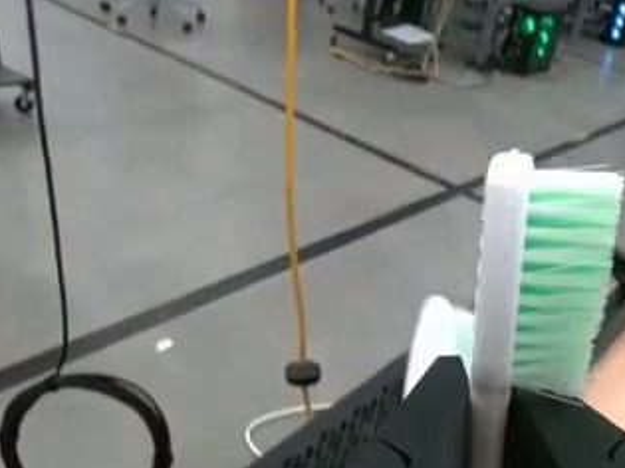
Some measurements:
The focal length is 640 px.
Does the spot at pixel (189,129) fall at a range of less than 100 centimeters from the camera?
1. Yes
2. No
2
